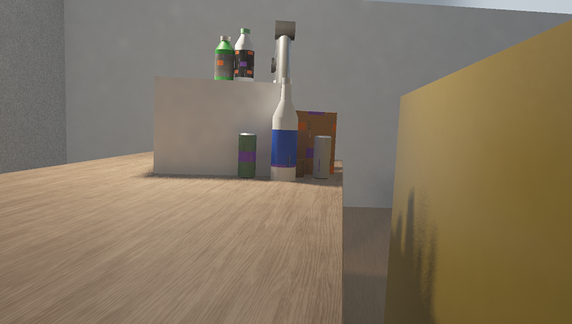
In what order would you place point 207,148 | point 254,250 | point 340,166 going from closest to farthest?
point 254,250 < point 207,148 < point 340,166

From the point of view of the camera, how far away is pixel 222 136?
1.18 m

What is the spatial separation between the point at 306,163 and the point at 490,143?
2.202 ft

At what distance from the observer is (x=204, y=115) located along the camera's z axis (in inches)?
45.90

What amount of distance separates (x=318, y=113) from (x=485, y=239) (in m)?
0.71

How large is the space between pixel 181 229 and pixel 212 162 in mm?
595

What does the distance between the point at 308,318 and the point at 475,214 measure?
514 mm

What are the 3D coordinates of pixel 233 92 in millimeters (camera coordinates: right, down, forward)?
(-161, -210, 1169)

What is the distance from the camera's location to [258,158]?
1202 mm

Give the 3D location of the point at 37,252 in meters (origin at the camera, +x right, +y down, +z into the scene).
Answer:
(-0.310, 0.113, 0.480)

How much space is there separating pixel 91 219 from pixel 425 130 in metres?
0.97

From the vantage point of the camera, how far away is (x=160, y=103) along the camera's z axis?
45.12 inches

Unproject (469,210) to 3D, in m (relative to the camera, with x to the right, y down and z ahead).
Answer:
(0.366, 0.097, 0.769)

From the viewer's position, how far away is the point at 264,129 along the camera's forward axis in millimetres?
1194

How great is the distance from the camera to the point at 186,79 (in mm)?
1148

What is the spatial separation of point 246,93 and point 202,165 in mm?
257

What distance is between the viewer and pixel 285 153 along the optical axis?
3.672ft

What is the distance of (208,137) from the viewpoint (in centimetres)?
117.5

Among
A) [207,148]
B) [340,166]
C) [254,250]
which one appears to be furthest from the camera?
[340,166]

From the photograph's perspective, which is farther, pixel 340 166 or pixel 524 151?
pixel 340 166

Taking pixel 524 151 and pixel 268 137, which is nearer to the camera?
pixel 524 151

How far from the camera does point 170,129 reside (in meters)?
1.16

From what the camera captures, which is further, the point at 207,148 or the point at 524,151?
the point at 207,148
